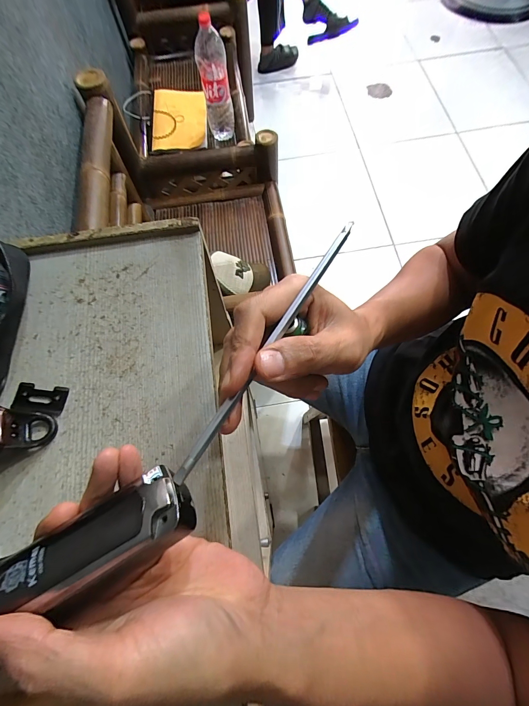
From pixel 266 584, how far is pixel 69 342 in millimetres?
234

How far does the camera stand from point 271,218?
3.344 feet

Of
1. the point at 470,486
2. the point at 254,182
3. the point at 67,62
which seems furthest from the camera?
the point at 254,182

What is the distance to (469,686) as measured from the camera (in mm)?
222

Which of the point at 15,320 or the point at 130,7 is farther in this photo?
the point at 130,7

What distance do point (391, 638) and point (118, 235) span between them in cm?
38.1

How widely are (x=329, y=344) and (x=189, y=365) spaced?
120mm

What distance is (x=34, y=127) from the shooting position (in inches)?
24.79

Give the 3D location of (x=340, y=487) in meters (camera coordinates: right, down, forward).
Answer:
(0.135, 0.237, 0.558)

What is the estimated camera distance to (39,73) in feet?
2.207

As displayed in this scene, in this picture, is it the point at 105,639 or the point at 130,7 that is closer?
the point at 105,639

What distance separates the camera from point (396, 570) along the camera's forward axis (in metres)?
0.446

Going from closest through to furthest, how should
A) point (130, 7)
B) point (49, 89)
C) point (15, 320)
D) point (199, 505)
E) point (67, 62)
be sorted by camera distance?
point (199, 505) → point (15, 320) → point (49, 89) → point (67, 62) → point (130, 7)

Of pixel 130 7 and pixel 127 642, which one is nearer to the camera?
pixel 127 642

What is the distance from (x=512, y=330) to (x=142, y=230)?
332mm

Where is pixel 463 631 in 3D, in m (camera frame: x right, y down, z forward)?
(0.157, 0.219, 0.248)

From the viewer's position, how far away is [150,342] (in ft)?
0.862

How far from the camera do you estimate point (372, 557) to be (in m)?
0.463

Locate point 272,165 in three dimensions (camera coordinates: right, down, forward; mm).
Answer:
(27, -635, 1067)

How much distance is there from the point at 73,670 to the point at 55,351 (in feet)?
0.691

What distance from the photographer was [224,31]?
128.3 centimetres

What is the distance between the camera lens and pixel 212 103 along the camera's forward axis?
103.1cm

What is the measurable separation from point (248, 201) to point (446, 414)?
971 mm
